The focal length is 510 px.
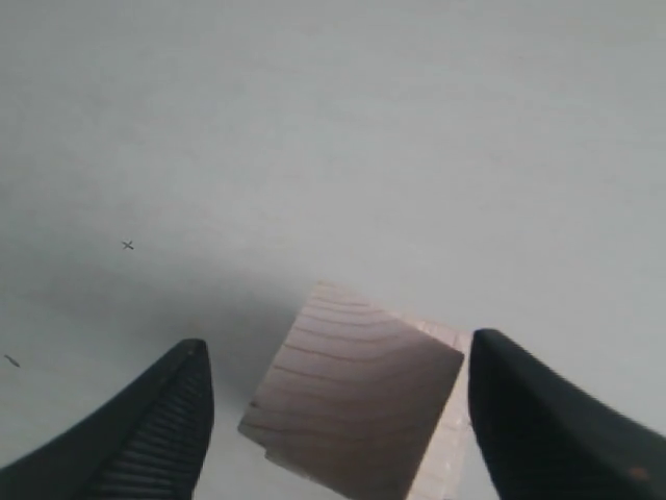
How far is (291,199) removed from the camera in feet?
1.26

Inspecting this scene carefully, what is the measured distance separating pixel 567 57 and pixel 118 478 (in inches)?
17.69

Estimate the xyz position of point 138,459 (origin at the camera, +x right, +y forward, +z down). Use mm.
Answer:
(-27, 72, 32)

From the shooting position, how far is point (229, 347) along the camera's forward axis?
0.34 meters

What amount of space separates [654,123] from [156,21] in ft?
1.37

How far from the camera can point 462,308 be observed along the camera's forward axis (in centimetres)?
34.8

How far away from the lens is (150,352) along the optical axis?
13.65 inches

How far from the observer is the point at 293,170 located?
392 millimetres

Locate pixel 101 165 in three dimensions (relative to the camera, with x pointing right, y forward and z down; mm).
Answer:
(-179, 403, -51)

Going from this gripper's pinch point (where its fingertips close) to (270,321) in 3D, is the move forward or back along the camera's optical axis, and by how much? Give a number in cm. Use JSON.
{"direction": "forward", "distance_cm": 23.0}

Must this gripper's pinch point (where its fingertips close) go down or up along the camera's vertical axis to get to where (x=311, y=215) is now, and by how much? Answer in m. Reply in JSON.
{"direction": "up", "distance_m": 0.045}

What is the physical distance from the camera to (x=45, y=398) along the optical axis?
0.34m

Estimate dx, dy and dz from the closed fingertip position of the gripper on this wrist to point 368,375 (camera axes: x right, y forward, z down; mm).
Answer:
(7, -5, -1)

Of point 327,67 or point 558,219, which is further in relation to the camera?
point 327,67

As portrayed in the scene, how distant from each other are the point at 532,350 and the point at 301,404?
0.27 metres

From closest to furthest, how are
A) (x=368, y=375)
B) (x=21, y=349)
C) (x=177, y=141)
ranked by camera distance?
(x=368, y=375), (x=21, y=349), (x=177, y=141)

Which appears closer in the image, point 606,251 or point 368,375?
point 368,375

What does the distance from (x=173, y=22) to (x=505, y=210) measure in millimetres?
323

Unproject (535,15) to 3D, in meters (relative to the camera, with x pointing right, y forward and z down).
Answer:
(0.173, 0.439, -0.182)

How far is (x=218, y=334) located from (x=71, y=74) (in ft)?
0.86

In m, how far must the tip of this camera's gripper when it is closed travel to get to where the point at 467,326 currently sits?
0.24

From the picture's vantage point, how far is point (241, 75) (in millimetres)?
428

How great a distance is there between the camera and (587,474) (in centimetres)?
6.7

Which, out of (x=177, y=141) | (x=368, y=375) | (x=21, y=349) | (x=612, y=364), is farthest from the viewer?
(x=177, y=141)

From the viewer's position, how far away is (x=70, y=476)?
67 millimetres

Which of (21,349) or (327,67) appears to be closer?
(21,349)

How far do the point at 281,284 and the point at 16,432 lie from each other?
0.633 feet
